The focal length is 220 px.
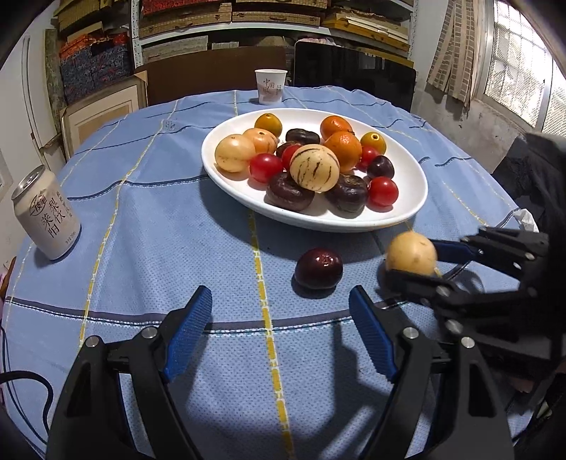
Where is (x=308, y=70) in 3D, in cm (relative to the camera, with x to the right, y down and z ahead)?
(16.7, -95.2, 100.6)

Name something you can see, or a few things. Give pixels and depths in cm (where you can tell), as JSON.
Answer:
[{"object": "dark red plum", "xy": [318, 268], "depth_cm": 13.3}, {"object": "yellow fruit", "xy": [411, 253], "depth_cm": 13.0}, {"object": "white plate", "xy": [412, 170], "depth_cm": 22.1}, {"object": "striped yellow melon", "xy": [314, 168], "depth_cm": 15.5}, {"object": "drink can", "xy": [46, 216]}, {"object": "paper cup", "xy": [271, 86], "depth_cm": 39.5}]

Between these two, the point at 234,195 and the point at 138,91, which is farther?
the point at 138,91

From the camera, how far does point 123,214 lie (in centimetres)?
18.2

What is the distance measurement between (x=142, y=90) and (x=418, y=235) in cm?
135.4

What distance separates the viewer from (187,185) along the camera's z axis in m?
0.22

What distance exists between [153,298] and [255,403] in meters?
0.09

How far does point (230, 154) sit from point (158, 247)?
0.343ft

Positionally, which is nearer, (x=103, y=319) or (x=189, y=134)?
(x=103, y=319)

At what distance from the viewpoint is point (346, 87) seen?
1.12 m

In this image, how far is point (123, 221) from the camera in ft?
0.58

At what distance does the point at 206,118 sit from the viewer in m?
0.37

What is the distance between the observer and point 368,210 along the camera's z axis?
7.63 inches

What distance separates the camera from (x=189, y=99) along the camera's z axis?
0.46 m

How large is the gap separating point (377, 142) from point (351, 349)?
237 millimetres

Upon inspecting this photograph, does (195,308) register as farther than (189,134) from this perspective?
No

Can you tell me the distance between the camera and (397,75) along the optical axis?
3.583 ft

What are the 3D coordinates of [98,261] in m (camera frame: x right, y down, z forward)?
(-0.166, 0.026, 0.147)
